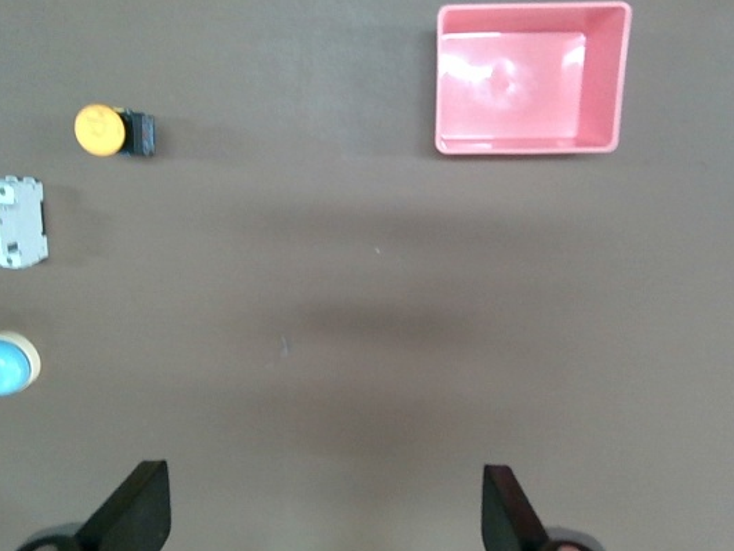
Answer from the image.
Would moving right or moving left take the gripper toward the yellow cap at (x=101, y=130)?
left
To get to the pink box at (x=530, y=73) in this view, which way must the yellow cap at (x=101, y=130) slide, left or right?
right
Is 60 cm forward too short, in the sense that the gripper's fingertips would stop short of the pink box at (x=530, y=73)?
nope
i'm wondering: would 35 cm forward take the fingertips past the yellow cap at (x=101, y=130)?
yep
